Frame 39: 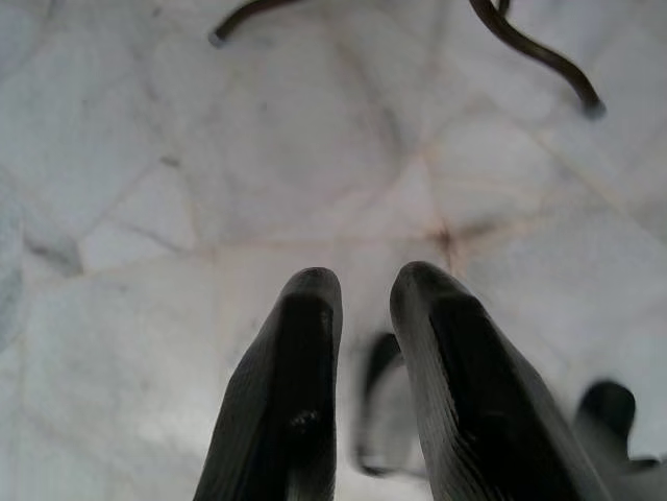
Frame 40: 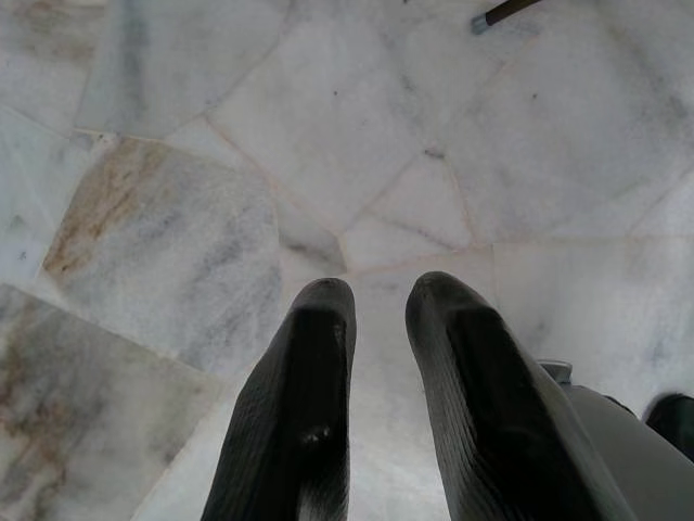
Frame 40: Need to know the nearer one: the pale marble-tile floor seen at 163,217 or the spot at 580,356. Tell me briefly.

It looks like the spot at 580,356 is nearer.

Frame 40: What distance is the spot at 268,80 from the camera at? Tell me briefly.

Depth: 28.4 inches.

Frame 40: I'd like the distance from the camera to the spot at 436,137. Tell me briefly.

It's roughly 26.5 inches from the lens.

